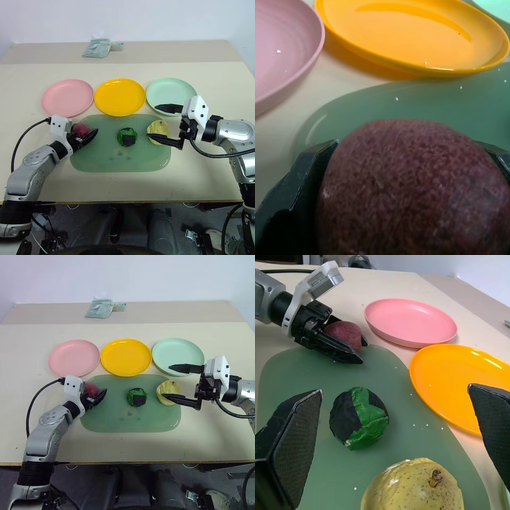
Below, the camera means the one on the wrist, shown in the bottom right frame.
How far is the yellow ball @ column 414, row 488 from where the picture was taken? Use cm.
The yellow ball @ column 414, row 488 sits about 12.7 cm away.

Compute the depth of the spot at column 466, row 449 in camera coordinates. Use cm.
24.5 cm.

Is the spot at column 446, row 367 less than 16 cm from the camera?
no

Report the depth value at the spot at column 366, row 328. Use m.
Depth: 0.420 m.

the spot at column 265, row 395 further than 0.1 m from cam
yes

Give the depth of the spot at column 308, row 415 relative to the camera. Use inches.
About 3.2 in.

